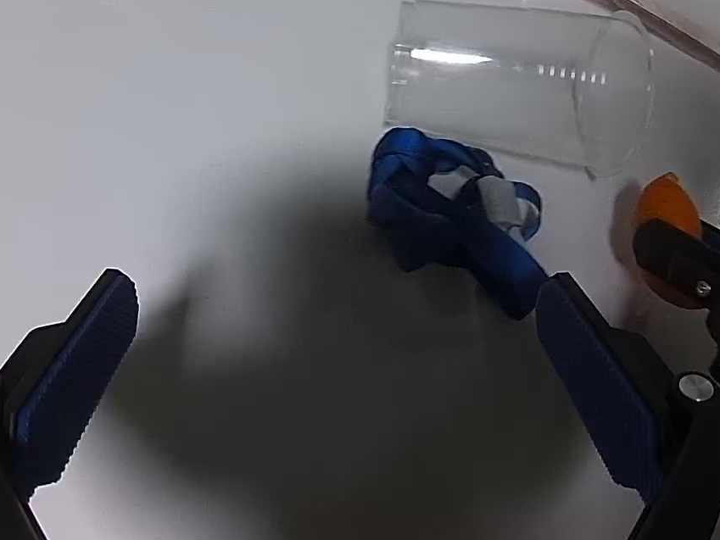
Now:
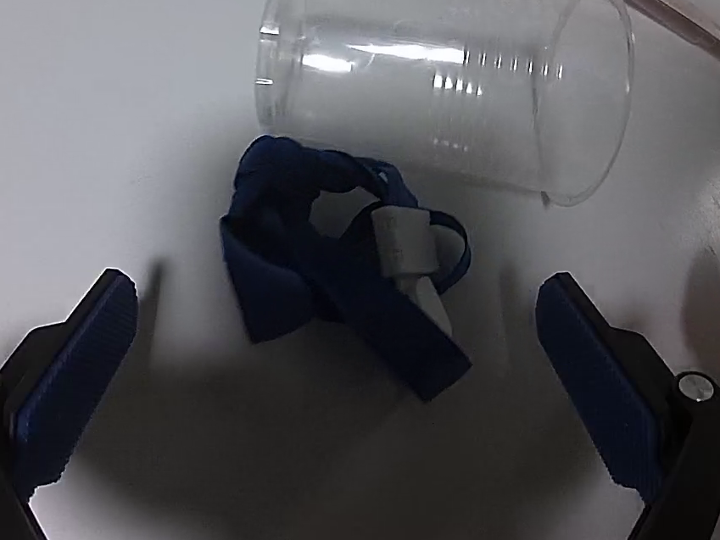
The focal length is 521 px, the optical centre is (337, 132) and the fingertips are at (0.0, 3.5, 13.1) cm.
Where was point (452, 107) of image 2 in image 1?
[514, 107]
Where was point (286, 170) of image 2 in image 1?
[413, 152]
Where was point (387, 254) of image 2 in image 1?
[490, 208]
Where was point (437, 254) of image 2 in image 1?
[521, 211]
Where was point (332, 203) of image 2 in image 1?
[444, 176]
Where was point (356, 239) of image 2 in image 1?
[468, 197]
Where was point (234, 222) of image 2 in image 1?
[385, 188]
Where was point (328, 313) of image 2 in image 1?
[456, 252]
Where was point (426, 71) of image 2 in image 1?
[493, 81]
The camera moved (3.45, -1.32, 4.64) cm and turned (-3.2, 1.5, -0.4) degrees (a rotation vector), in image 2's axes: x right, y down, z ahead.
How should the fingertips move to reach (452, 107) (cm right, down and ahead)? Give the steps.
Same point in image 1: (514, 107)
Lens distortion: too large to triangulate
Depth by eye: about 12.0 cm
Right of the camera = (x - centre x) * depth / focal length = (452 - 337) * 12.0 / 521 = 2.6 cm
Down from the camera = (y - centre y) * depth / focal length = (107 - 132) * 12.0 / 521 = -0.6 cm
Offset = (right, down, depth) - fingertips = (2.6, -0.6, 12.0) - (0.0, 3.5, 13.1) = (2.6, -4.1, -1.1) cm
Between the fingers? no
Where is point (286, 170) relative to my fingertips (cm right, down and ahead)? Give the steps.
Same point in image 1: (413, 152)
Lens distortion: small
Without the rotation = (413, 152) rotated by (3.2, -1.5, 0.4) degrees = (399, 123)
Parallax in x = 399 - 286 = 113 px
Pixels from centre = 399 - 337 = 62 px
Depth = (focal length * move right - pixels from centre * move ahead) / parallax = (521 * 3.45 - 62 * 4.64) / 113 = (1797.45 - 287.68) / 113 = 1509.77 / 113 = 13.4 cm
Right of the camera = (x - centre x) * depth / focal length = (286 - 337) * 13.4 / 521 = -1.3 cm
Down from the camera = (y - centre y) * depth / focal length = (170 - 132) * 13.4 / 521 = 1.0 cm
Offset = (right, down, depth) - fingertips = (-1.3, 1.0, 13.4) - (0.0, 3.5, 13.1) = (-1.3, -2.5, 0.3) cm
Between the fingers? no
